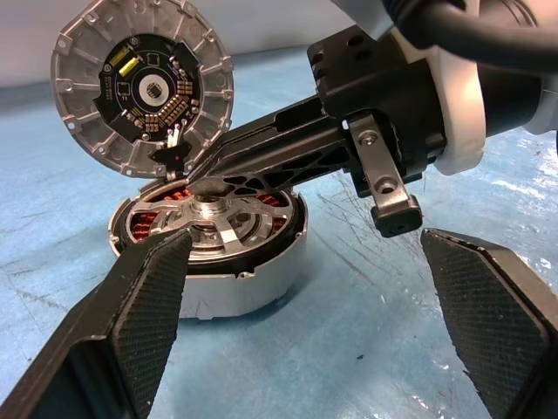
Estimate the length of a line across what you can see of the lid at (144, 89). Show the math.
Real size ≈ 9.0 cm
Endpoints: (53, 89), (233, 89)
Size in the image = 233 − 53 = 180 px
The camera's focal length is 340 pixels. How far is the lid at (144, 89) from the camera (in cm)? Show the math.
Depth = focal length × real size / size in the image = 340 × 9.0 / 180 = 17.0 cm
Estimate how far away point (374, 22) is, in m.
0.096
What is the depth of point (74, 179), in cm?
26.6
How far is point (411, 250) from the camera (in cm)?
20.1
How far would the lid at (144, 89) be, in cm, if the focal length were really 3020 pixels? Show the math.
Depth = focal length × real size / size in the image = 3020 × 9.0 / 180 = 151.0 cm
